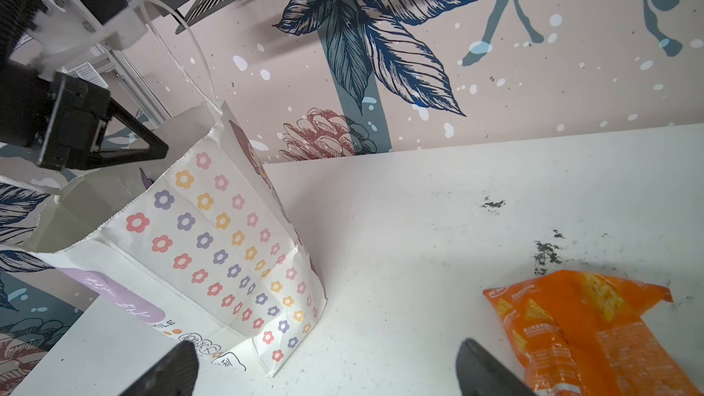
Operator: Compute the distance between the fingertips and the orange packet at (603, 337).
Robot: 0.236 m
